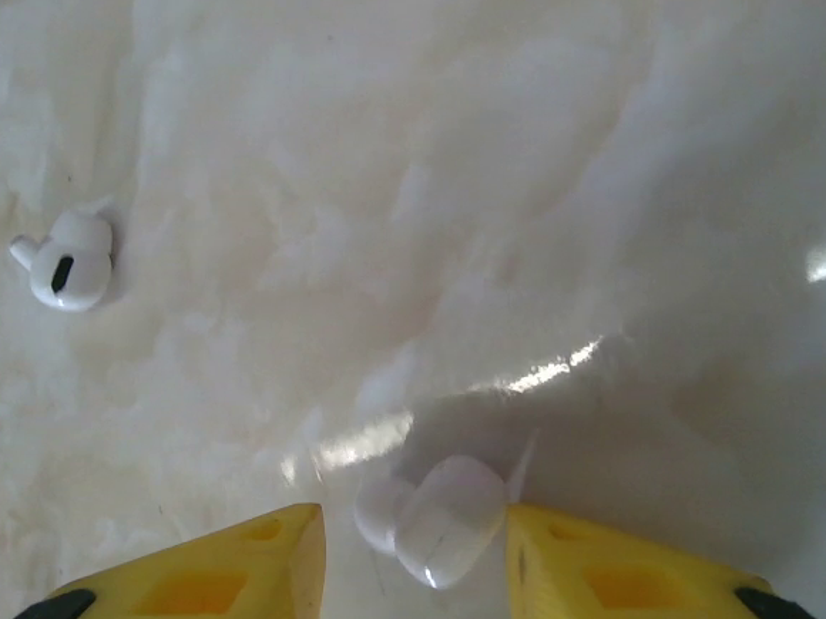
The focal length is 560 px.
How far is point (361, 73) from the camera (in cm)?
10.1
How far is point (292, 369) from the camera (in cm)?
11.1
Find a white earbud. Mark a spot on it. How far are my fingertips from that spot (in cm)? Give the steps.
Where the fingertips would meet: pixel (415, 532), depth ≈ 9.3 cm
White earbud: pixel (67, 265), depth ≈ 11.9 cm
Forward = object depth - fingertip depth = 11.9 - 9.3 = 2.6 cm
Right of the fingertips ≈ -7.5 cm
Down from the fingertips ≈ -4.7 cm
Distance = sqrt(forward^2 + right^2 + down^2) = sqrt(2.6^2 + (-7.5)^2 + (-4.7)^2) = 9.2 cm
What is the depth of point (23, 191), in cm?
14.3
